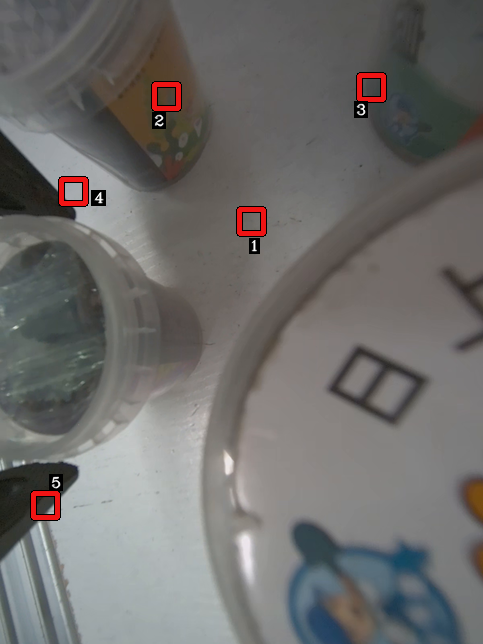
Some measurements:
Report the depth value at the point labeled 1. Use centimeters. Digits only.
11.9
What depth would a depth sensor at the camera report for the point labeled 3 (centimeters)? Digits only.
10.5
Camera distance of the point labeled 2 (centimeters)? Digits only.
9.1
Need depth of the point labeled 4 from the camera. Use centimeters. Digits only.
14.3
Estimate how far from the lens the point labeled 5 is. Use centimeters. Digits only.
7.0
